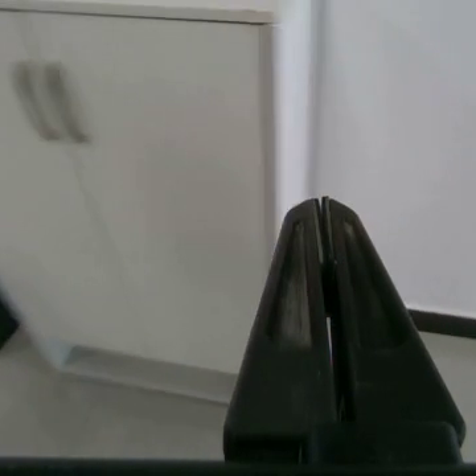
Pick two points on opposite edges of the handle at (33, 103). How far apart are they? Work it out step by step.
Physical span ≈ 10.8 cm
Edges: (18, 62), (46, 139)
Apparent span = √((46 − 18)² + (139 − 62)²) = 82 px
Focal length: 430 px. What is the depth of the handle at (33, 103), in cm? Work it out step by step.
Depth = focal length × physical span ÷ apparent span = 430 × 10.8 ÷ 82 = 56.6 cm
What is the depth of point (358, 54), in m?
0.682
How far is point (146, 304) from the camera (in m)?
0.891
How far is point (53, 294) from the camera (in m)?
0.927
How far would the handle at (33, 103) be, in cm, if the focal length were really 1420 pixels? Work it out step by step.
Depth = focal length × physical span ÷ apparent span = 1420 × 10.8 ÷ 82 = 187.0 cm
